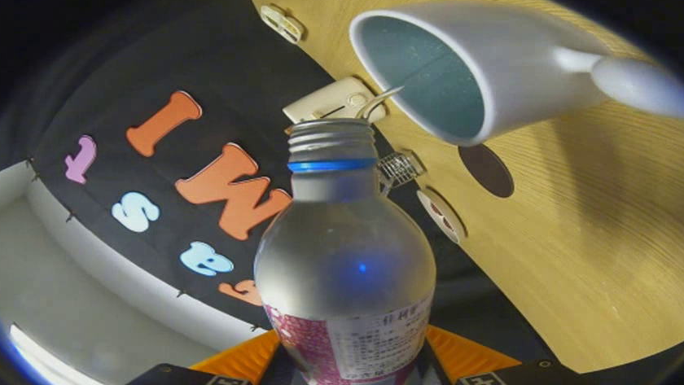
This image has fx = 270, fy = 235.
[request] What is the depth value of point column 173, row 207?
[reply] The camera is 0.774 m from point column 173, row 207.
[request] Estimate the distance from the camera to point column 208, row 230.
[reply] Around 0.836 m.
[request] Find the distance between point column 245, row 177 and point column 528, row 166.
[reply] They're about 0.745 m apart.
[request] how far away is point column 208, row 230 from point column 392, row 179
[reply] Roughly 0.641 m in a straight line.
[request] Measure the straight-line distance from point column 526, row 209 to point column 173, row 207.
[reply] Approximately 0.935 m.
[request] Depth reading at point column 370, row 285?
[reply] It's roughly 0.075 m from the lens.
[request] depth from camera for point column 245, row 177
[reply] About 0.785 m.
